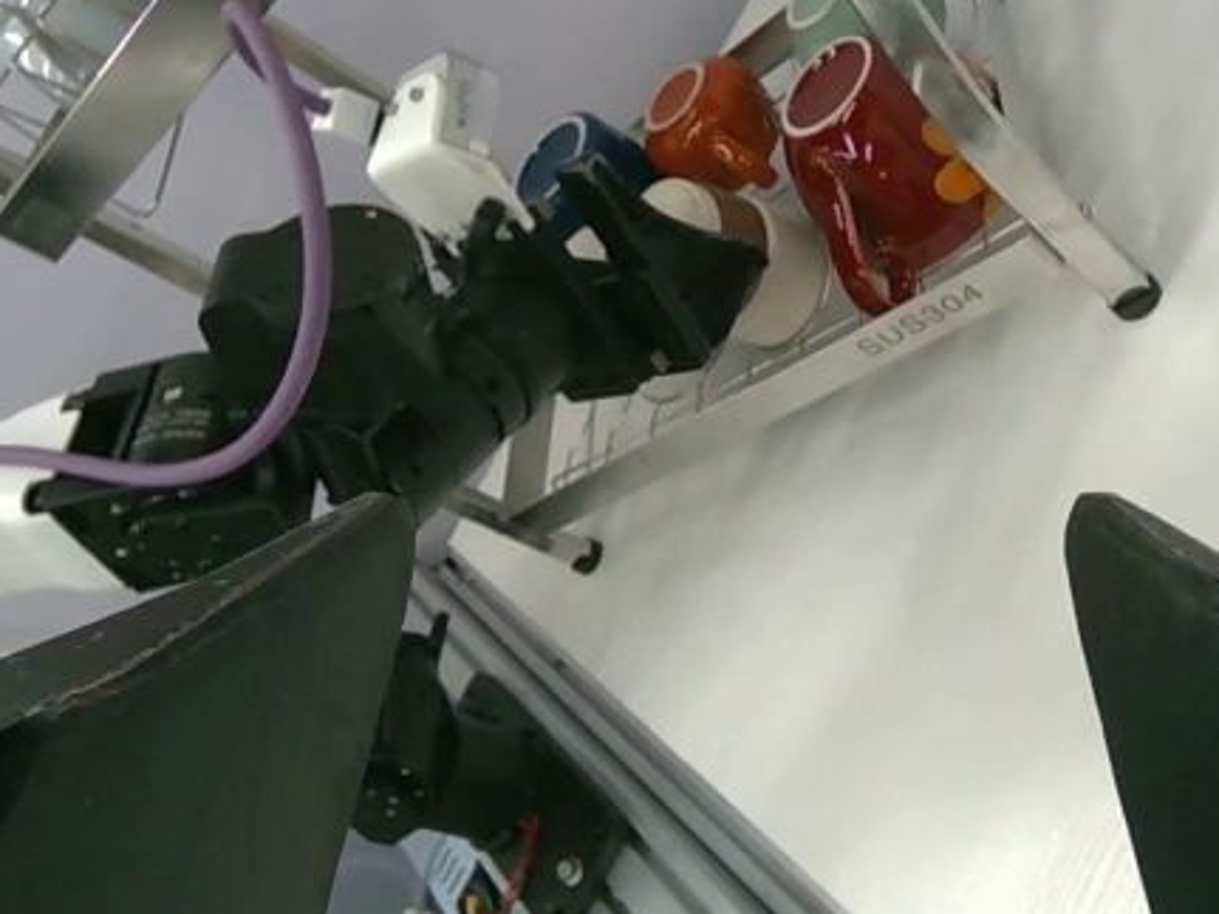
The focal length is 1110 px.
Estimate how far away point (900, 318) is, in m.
0.499
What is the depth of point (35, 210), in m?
0.470
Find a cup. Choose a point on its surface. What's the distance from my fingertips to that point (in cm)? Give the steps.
Where the fingertips would meet: at (735, 514), depth ~ 14.9 cm
Cup: at (866, 168), depth ~ 49.5 cm
Ahead = object depth - fingertip depth = 49.5 - 14.9 = 34.6 cm
Right of the fingertips ~ 5.0 cm
Down from the fingertips ~ -10.7 cm
Total distance = sqrt(ahead**2 + right**2 + down**2) = sqrt(34.6**2 + 5.0**2 + (-10.7)**2) = 36.6 cm
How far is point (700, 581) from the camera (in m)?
0.623
